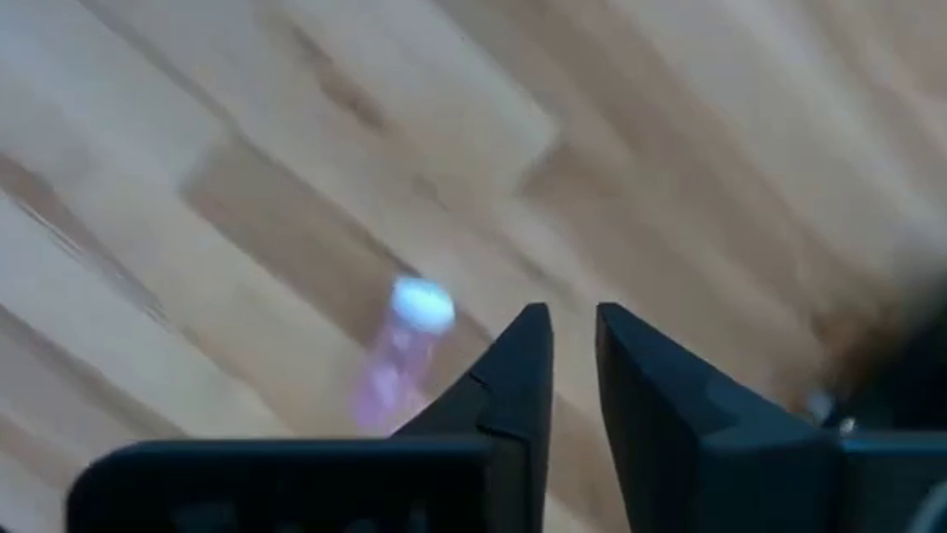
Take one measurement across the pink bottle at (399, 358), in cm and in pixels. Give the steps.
Actual size: about 2.6 cm
Edge pixels: (374, 349), (428, 368)
Apparent size = sqrt((428 - 374)^2 + (368 - 349)^2) = 57 px
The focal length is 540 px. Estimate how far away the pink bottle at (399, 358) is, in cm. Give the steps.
Distance from the camera = focal length * actual size / apparent size = 540 * 2.6 / 57 = 24.6 cm
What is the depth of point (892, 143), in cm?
24.8
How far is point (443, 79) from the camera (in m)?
0.226
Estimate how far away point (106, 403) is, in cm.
24.6
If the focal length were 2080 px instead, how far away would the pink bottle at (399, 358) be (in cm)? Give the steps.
Distance from the camera = focal length * actual size / apparent size = 2080 * 2.6 / 57 = 94.9 cm
